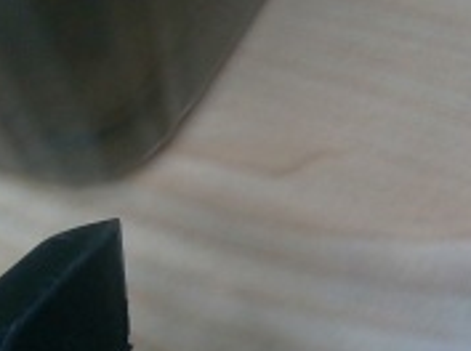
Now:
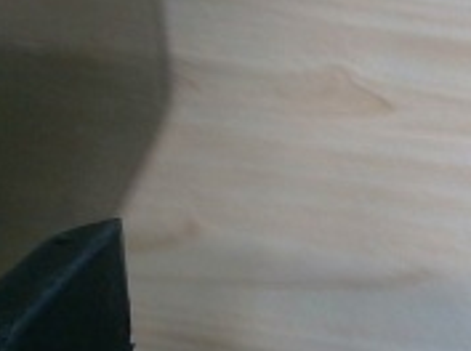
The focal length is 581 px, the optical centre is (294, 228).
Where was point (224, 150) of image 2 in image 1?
out of view
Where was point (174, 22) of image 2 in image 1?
out of view
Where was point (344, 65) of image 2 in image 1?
out of view
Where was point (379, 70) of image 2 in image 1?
out of view
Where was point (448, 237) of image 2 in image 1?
out of view
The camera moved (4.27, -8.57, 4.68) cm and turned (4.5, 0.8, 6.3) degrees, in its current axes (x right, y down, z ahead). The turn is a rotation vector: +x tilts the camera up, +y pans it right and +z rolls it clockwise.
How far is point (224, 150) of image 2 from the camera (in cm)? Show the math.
Same point in image 1: out of view, so can't triangulate
Estimated depth ≈ 18.1 cm
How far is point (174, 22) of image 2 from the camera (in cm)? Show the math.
Same point in image 1: out of view, so can't triangulate
Estimated depth ≈ 22.2 cm
